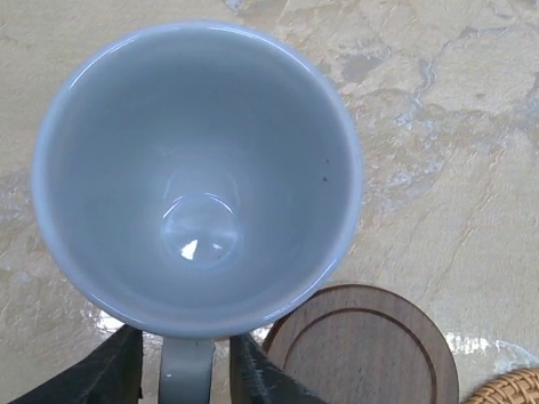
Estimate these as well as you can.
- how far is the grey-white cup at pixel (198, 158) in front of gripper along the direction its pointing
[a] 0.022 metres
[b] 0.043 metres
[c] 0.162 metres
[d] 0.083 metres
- b
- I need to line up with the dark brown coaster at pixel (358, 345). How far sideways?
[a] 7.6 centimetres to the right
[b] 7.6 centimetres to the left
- a
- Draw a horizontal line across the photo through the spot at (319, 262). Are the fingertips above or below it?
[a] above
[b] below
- b
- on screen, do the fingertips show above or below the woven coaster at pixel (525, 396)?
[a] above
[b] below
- a
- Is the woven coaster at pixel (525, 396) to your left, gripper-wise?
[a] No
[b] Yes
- a
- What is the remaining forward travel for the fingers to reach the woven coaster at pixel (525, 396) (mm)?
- 5 millimetres
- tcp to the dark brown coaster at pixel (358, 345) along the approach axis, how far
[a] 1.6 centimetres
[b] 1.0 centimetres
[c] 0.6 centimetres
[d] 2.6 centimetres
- d
